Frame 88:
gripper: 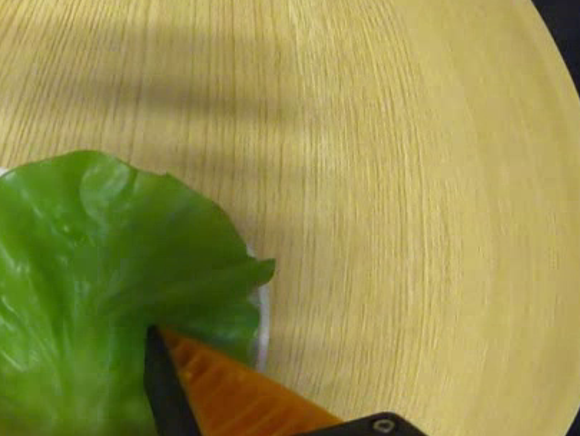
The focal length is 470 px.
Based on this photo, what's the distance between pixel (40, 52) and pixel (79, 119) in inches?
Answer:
1.8
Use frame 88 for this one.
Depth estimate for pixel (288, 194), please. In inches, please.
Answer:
8.0
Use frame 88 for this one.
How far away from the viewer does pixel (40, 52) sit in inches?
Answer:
6.9
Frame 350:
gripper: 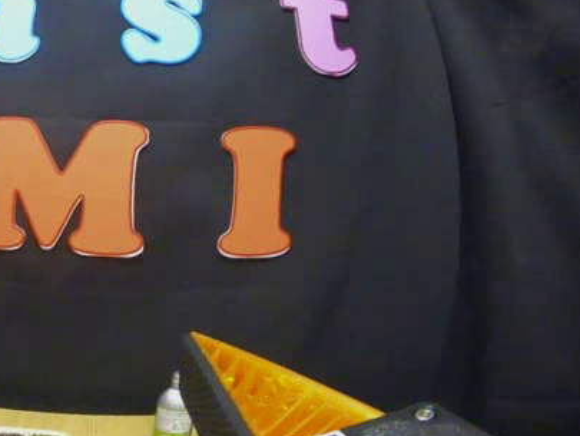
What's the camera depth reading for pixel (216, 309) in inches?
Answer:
38.1
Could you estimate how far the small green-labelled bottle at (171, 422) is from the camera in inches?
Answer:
25.4
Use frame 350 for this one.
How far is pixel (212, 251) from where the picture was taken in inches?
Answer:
38.2
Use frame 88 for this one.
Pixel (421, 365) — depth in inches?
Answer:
8.3
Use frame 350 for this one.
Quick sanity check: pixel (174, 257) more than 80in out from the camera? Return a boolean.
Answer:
False
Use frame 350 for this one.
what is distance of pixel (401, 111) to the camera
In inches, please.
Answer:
46.4
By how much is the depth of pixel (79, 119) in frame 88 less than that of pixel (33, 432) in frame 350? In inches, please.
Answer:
19.0
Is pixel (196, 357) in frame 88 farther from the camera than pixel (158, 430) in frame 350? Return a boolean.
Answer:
False
